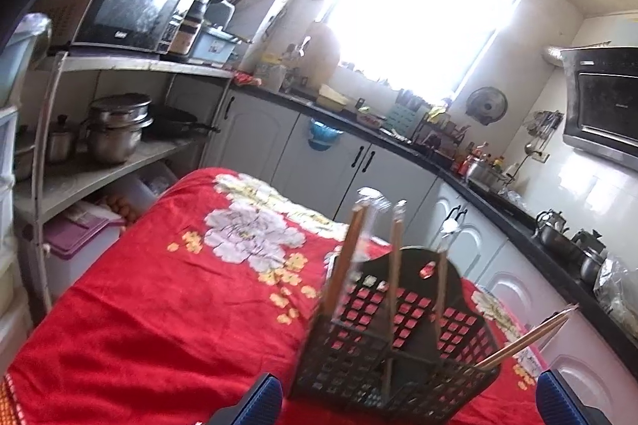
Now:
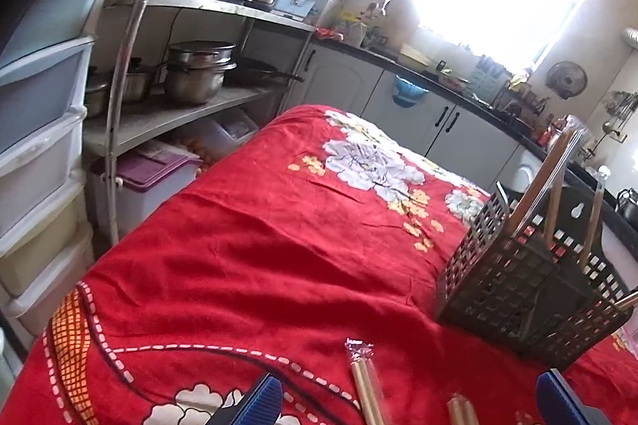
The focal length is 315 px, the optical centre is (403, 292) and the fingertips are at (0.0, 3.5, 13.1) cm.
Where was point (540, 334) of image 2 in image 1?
[400, 400]
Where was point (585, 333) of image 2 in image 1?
[450, 395]
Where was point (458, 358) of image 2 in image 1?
out of view
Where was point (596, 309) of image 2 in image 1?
[453, 373]
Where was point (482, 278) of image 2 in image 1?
[316, 358]
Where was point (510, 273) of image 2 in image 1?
[342, 352]
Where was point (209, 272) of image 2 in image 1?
[92, 366]
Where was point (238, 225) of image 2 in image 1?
[113, 319]
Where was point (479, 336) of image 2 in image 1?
[333, 407]
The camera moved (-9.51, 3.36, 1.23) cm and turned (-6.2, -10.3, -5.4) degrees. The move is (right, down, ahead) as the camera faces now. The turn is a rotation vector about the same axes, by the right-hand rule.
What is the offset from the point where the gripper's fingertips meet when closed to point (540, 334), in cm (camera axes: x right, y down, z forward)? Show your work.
Same point in image 1: (400, 400)
Lens distortion: too large to triangulate
Depth ≈ 28.9 cm
Right of the camera ≈ 13.6 cm
Down from the camera ≈ 4.2 cm
From the fingertips = (right, down, depth) − fingertips = (13.6, 4.2, 28.9) − (0.0, 3.5, 13.1) = (13.6, 0.7, 15.8) cm
Is that point where the fingertips would close? no
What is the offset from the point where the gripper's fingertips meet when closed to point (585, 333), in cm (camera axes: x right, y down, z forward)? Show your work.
Same point in image 1: (450, 395)
Lens distortion: too large to triangulate
Depth ≈ 28.1 cm
Right of the camera ≈ 18.5 cm
Down from the camera ≈ 4.1 cm
From the fingertips = (right, down, depth) − fingertips = (18.5, 4.1, 28.1) − (0.0, 3.5, 13.1) = (18.5, 0.6, 15.0) cm
Is that point where the fingertips would close? no
